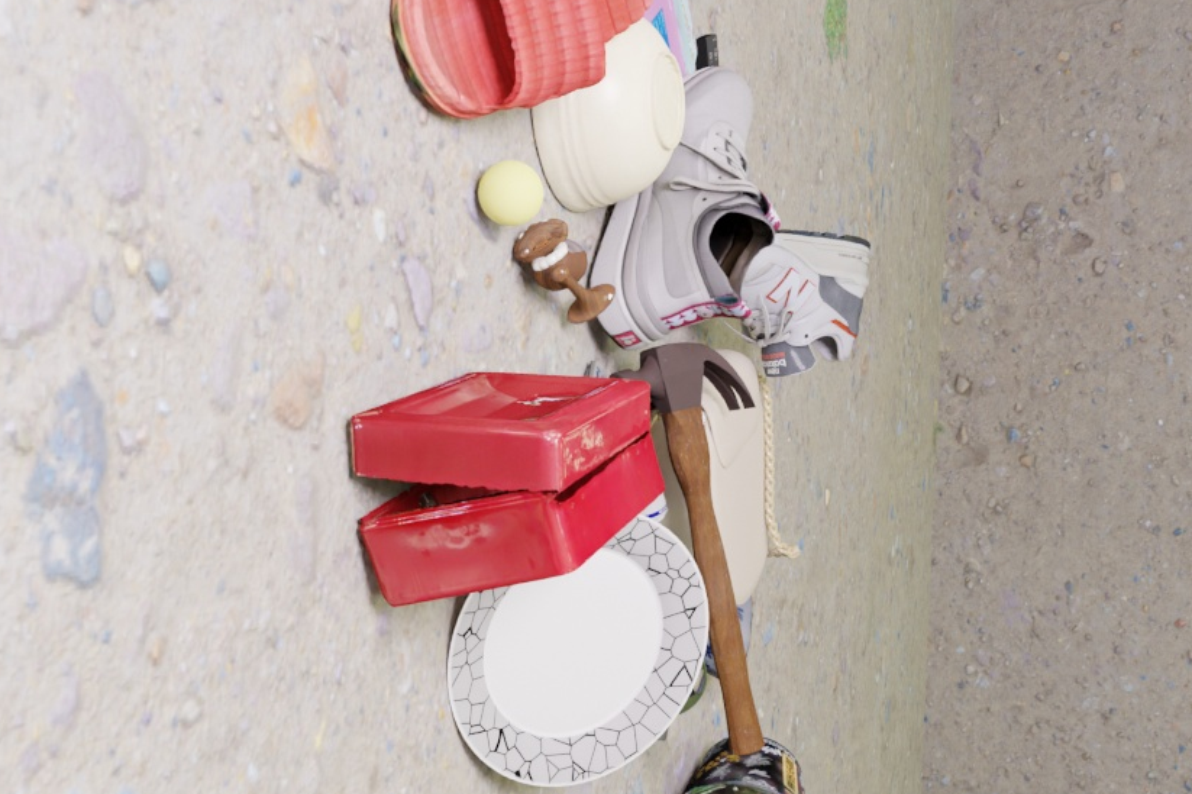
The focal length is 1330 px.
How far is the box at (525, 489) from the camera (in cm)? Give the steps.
Edge pixels: (353, 473), (660, 473)
Real size parallel to the image plane ~ 17.2 cm
Size in the image = 660 - 353 = 307 px
Depth = focal length * real size / size in the image = 1330 * 17.2 / 307 = 74.5 cm
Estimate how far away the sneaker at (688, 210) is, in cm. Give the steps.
Edge pixels: (731, 70), (645, 348)
Real size parallel to the image plane ~ 22.3 cm
Size in the image = sqrt((731 - 645)**2 + (348 - 70)**2) = 291 px
Depth = focal length * real size / size in the image = 1330 * 22.3 / 291 = 101.9 cm
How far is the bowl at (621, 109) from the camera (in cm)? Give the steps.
Edge pixels: (547, 185), (680, 69)
Real size parallel to the image plane ~ 12.5 cm
Size in the image = sqrt((680 - 547)**2 + (185 - 69)**2) = 176 px
Depth = focal length * real size / size in the image = 1330 * 12.5 / 176 = 94.5 cm
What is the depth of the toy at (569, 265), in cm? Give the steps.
Edge pixels: (527, 227), (602, 311)
Real size parallel to the image plane ~ 7.7 cm
Size in the image = sqrt((602 - 527)**2 + (311 - 227)**2) = 113 px
Depth = focal length * real size / size in the image = 1330 * 7.7 / 113 = 90.6 cm
